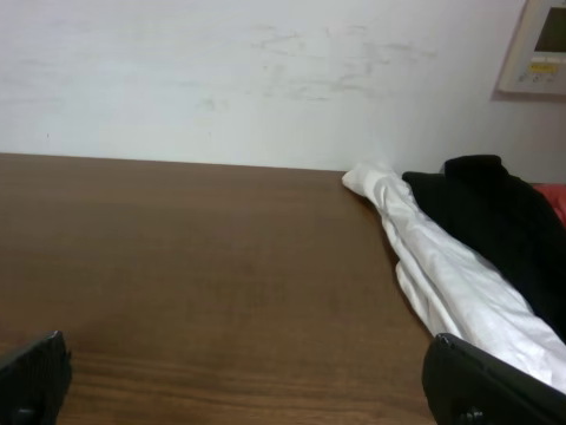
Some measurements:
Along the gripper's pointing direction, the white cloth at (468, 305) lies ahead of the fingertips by 18.1 cm.
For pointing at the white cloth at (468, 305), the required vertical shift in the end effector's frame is down.
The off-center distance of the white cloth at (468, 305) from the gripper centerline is 18.1 cm to the right.
